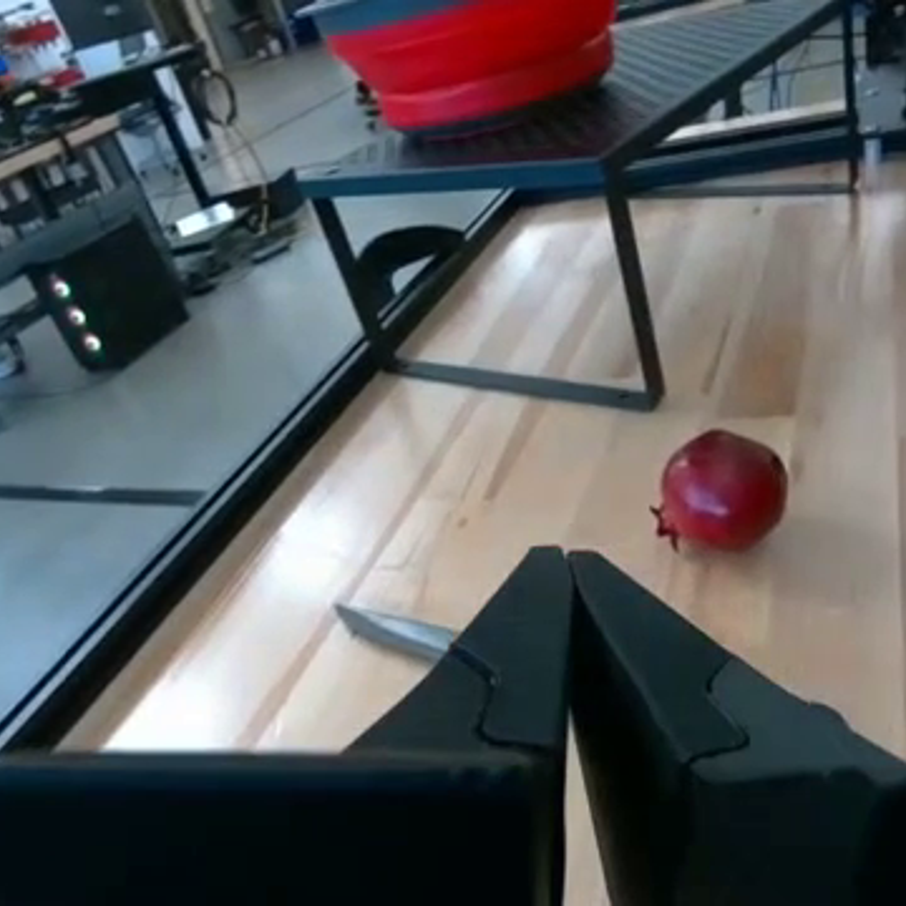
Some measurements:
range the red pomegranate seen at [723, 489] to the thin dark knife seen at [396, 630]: 14.4 cm
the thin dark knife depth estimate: 33.9 cm
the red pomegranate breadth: 4.7 cm
